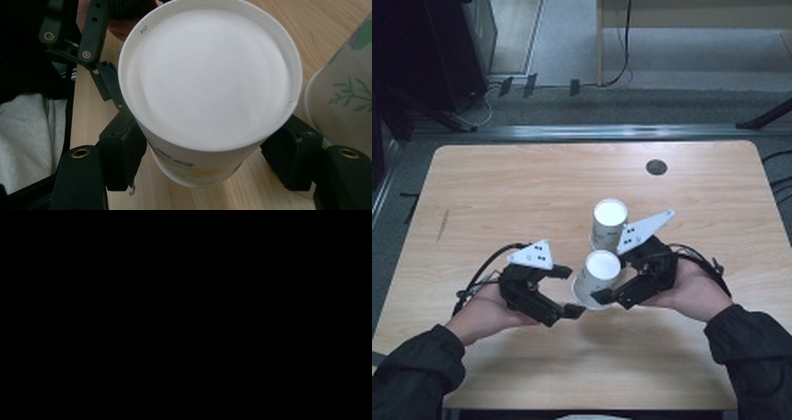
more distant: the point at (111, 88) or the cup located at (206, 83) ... point at (111, 88)
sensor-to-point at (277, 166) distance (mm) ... 81
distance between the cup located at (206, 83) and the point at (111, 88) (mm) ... 75
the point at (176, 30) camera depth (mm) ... 78
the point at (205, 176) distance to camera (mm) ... 81
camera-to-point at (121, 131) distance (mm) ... 71
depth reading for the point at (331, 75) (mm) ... 85
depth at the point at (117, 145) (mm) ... 68
